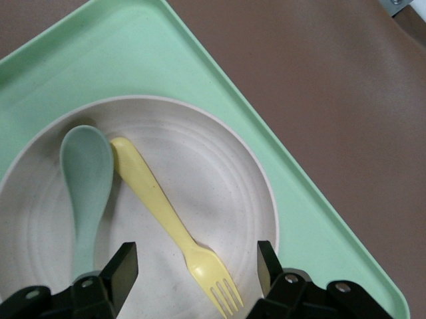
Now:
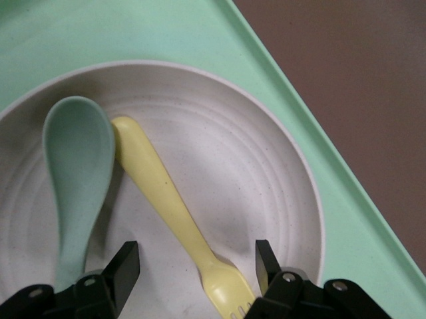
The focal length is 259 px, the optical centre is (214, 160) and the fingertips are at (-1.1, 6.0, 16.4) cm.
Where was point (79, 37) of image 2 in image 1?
[83, 78]
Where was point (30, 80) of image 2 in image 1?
[49, 114]
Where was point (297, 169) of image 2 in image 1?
[256, 172]
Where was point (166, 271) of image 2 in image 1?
[158, 256]
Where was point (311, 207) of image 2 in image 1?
[268, 201]
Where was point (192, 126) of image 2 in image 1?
[173, 141]
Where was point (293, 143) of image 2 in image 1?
[250, 151]
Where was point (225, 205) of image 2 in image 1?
[203, 201]
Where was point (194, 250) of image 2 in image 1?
[178, 239]
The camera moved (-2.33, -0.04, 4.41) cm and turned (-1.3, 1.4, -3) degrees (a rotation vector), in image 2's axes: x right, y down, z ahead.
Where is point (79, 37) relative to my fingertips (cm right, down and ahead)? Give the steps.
Same point in image 1: (83, 78)
Lens distortion: small
Corrected for the turn = (83, 78) rotated by (1.3, -1.4, 3) degrees = (79, 63)
Parallax in y = 63 - 37 = 26 px
Pixels from centre = 63 - 160 = -97 px
Depth = (focal length * move down - pixels from centre * move ahead) / parallax = (259 * (-0.04) - (-97) * 4.41) / 26 = (-10.36 - (-427.77)) / 26 = 417.41 / 26 = 16.1 cm
Right of the camera: about -8.5 cm
Down from the camera: about -7.8 cm
Offset = (right, down, depth) - fingertips = (-8.5, -7.8, 16.1) - (-1.1, 6.0, 16.4) = (-7.4, -13.8, -0.3) cm
Between the fingers? no
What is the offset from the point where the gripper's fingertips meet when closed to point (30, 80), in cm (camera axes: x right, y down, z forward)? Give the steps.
Same point in image 1: (49, 114)
Lens distortion: small
Corrected for the turn = (49, 114) rotated by (1.3, -1.4, 3) degrees = (42, 98)
Parallax in y = 98 - 80 = 18 px
Pixels from centre = 98 - 160 = -62 px
Depth = (focal length * move down - pixels from centre * move ahead) / parallax = (259 * (-0.04) - (-62) * 4.41) / 18 = (-10.36 - (-273.42)) / 18 = 263.06 / 18 = 14.6 cm
Right of the camera: about -10.6 cm
Down from the camera: about -4.6 cm
Offset = (right, down, depth) - fingertips = (-10.6, -4.6, 14.6) - (-1.1, 6.0, 16.4) = (-9.5, -10.6, -1.8) cm
Between the fingers? no
